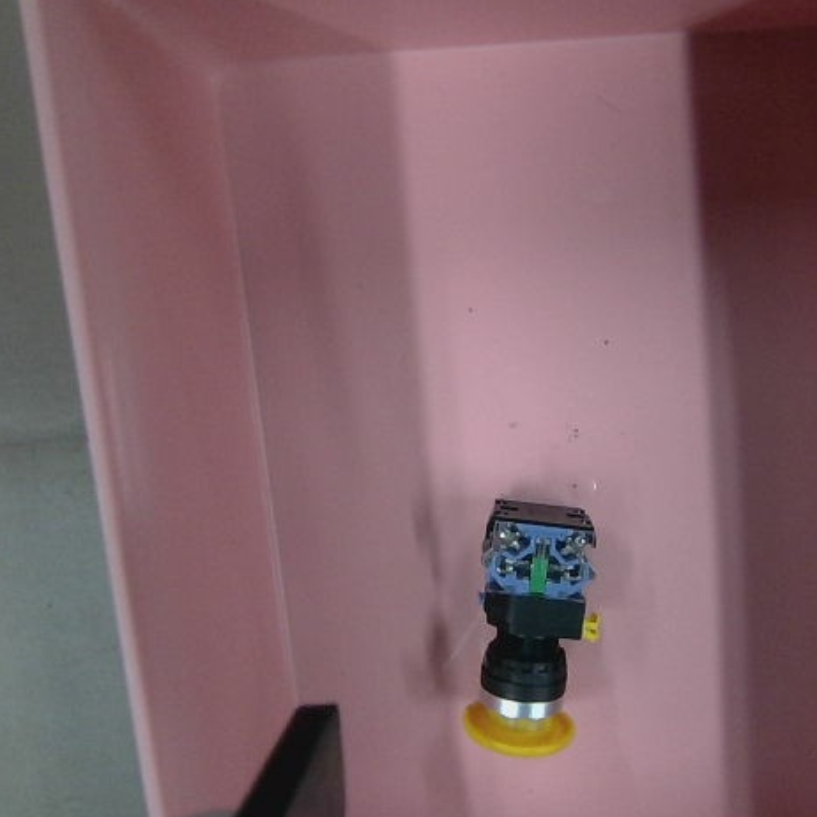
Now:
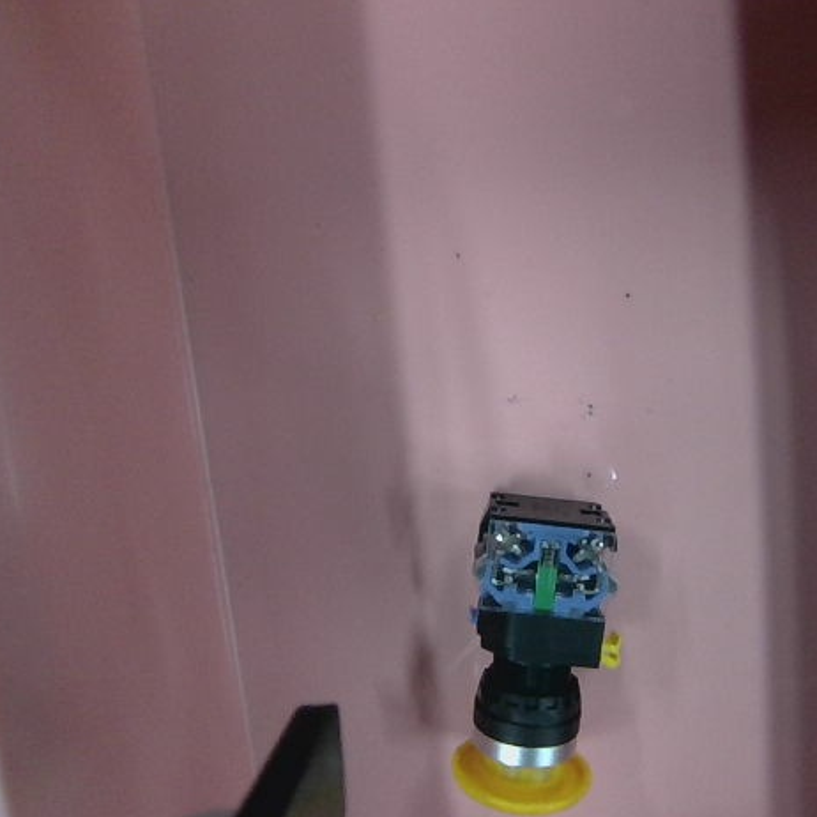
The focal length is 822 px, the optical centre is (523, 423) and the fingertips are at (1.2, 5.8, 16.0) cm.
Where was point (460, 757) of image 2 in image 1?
[469, 714]
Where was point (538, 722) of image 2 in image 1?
[532, 682]
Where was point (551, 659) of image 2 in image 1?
[543, 632]
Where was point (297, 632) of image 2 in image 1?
[337, 613]
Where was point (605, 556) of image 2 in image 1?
[586, 550]
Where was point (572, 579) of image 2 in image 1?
[560, 568]
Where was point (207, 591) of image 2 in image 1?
[267, 580]
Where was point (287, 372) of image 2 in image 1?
[332, 402]
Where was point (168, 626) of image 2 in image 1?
[242, 608]
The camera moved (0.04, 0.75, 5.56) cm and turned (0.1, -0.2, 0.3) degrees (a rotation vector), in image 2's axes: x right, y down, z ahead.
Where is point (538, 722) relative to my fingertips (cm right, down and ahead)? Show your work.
Same point in image 1: (532, 682)
Lens distortion: small
Corrected for the turn = (532, 682) rotated by (-0.1, 0.2, -0.3) degrees = (536, 684)
Shift in y = 684 − 722 = -38 px
Pixels from centre = 684 − 423 = 261 px
Depth = (focal length × move down − pixels from centre × move ahead) / shift = (822 × 0.75 − 261 × 5.56) / (-38) = (616.5 − 1451.16) / (-38) = -834.66 / (-38) = 22.0 cm
Right of the camera = (x − centre x) × depth / focal length = (538 − 523) × 22.0 / 822 = 0.4 cm
Down from the camera = (y − centre y) × depth / focal length = (722 − 423) × 22.0 / 822 = 8.0 cm
From the fingertips = (right, down, depth) − fingertips = (0.4, 8.0, 22.0) − (1.2, 5.8, 16.0) = (-0.8, 2.2, 6.0) cm
Between the fingers? no
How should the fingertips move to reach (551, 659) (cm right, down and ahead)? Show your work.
Same point in image 1: (543, 632)
Lens distortion: small
Corrected for the turn = (543, 632) rotated by (-0.1, 0.2, -0.3) degrees = (547, 633)
Shift in y = 633 − 659 = -26 px
Pixels from centre = 633 − 423 = 210 px
Depth = (focal length × move down − pixels from centre × move ahead) / shift = (822 × 0.75 − 210 × 5.56) / (-26) = (616.5 − 1167.6) / (-26) = -551.1 / (-26) = 21.2 cm
Right of the camera = (x − centre x) × depth / focal length = (551 − 523) × 21.2 / 822 = 0.7 cm
Down from the camera = (y − centre y) × depth / focal length = (659 − 423) × 21.2 / 822 = 6.1 cm
From the fingertips = (right, down, depth) − fingertips = (0.7, 6.1, 21.2) − (1.2, 5.8, 16.0) = (-0.5, 0.3, 5.2) cm
Between the fingers? no
